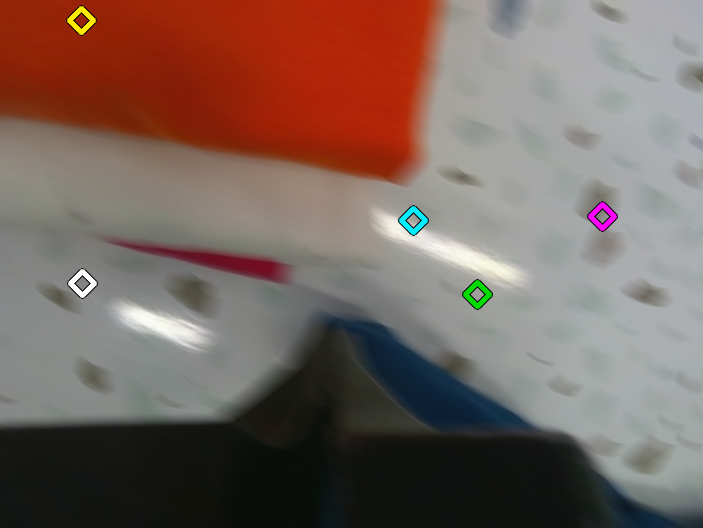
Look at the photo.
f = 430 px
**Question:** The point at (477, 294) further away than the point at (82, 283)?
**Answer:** yes

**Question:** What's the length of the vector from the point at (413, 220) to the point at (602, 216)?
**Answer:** About 0.100 m, straight-line.

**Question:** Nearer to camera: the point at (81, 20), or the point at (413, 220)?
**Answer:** The nearer one is the point at (81, 20).

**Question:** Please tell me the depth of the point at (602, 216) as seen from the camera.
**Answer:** Somewhere near 0.217 m.

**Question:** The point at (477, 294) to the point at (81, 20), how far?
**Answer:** Best guess: 0.184 m.

